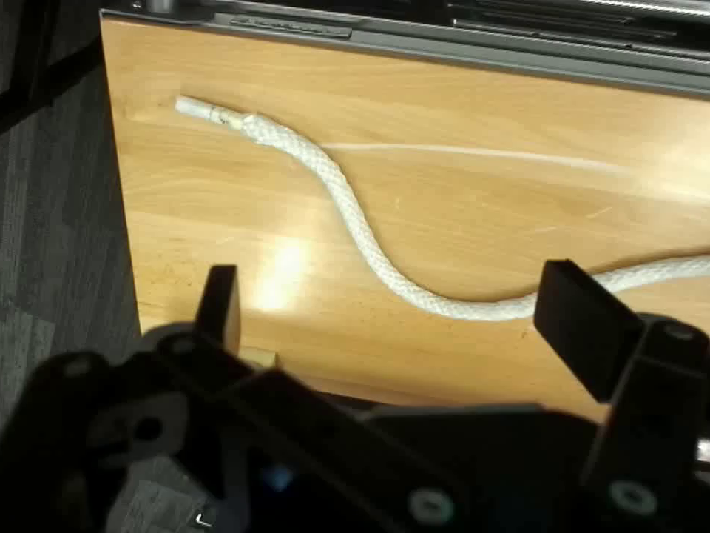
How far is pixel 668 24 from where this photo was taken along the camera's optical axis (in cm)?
38.0

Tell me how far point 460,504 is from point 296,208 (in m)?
0.399

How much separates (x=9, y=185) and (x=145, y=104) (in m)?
1.475

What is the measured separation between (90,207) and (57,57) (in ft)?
1.485

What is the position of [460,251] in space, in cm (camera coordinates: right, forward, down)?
(8.7, 46.2, -1.3)

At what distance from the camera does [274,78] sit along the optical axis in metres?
0.395

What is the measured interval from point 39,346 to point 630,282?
205.9 cm

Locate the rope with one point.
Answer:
[358,221]

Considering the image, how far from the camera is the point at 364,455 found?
2.98 inches

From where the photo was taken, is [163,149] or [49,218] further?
[49,218]

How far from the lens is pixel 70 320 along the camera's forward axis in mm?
1857

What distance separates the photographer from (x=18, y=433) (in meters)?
0.081

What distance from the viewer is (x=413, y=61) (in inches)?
15.06

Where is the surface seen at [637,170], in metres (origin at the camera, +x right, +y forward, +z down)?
(0.204, 0.411, -0.069)

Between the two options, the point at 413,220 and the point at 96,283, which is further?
the point at 96,283

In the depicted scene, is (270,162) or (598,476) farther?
(270,162)

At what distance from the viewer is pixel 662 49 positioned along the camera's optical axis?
0.381 m

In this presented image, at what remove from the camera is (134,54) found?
39.3 centimetres
